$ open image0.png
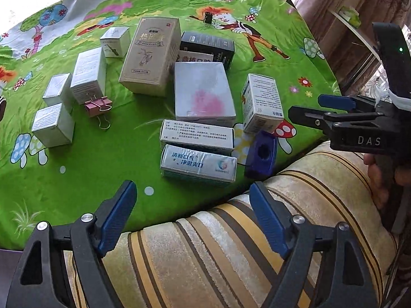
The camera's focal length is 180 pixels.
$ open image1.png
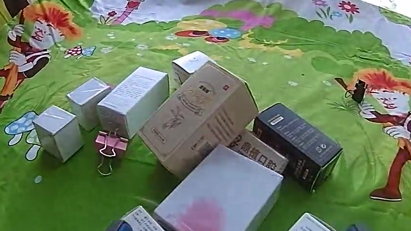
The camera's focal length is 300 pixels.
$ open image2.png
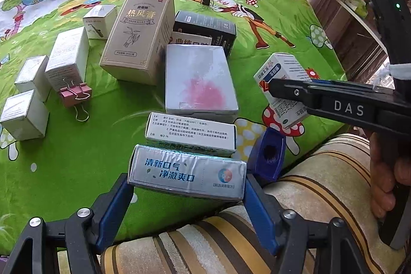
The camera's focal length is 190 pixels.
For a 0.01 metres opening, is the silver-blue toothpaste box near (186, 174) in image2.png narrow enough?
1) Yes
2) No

2

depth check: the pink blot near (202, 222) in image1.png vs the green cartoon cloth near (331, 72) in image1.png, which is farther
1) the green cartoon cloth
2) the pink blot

1

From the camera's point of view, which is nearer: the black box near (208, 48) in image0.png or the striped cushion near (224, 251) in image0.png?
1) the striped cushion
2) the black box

1

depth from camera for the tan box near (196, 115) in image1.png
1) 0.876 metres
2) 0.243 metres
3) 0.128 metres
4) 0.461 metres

2

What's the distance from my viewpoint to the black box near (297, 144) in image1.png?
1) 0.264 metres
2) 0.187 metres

1

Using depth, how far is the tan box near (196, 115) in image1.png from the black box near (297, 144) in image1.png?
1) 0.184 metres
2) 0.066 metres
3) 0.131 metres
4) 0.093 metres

4

